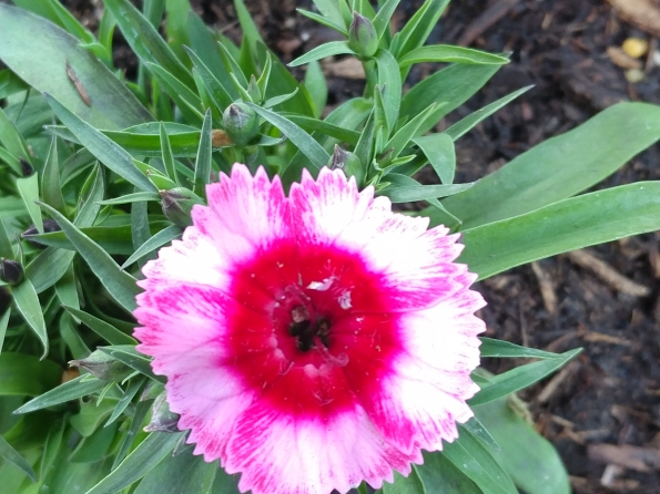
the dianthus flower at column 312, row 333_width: 3.7 cm
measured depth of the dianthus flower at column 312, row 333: 12.5 cm
